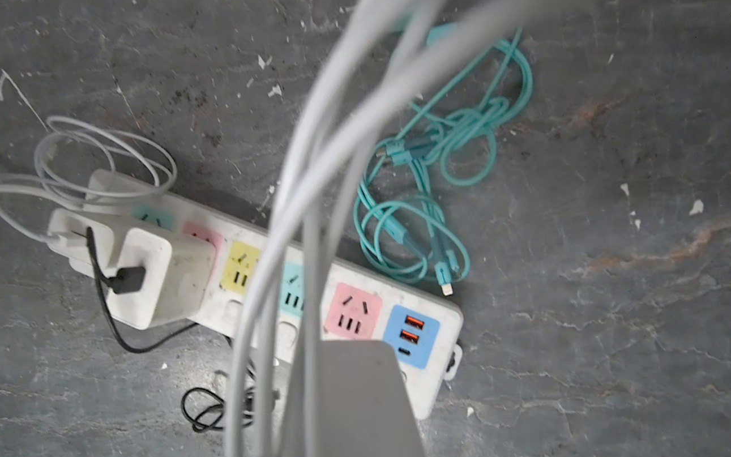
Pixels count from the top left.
**How far from the camera would you say point (722,452) is?
[1] 205cm [2] 52cm [3] 26cm [4] 103cm**
3

**Ranking point (84,308) and point (699,184) by distance from the camera, which comes out farther?
[1] point (699,184) [2] point (84,308)**
2

**What distance separates point (614,25) from the camera?
[1] 18cm [2] 28cm**
2

**For this image, is point (183,357) less than 15cm away from the camera?
[1] Yes [2] No**
2

